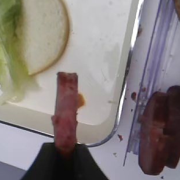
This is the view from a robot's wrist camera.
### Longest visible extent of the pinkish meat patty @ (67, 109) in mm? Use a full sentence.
In the real world, the longest dimension of the pinkish meat patty @ (67, 109) is about 36 mm.

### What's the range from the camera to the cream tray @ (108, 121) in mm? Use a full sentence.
The camera depth at the cream tray @ (108, 121) is 251 mm.

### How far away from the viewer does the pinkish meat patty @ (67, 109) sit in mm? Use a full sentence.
Relative to the camera, the pinkish meat patty @ (67, 109) sits at a depth of 117 mm.

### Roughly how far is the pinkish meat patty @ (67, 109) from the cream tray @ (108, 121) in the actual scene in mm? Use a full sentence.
A string stretched from the pinkish meat patty @ (67, 109) to the cream tray @ (108, 121) would measure 141 mm.

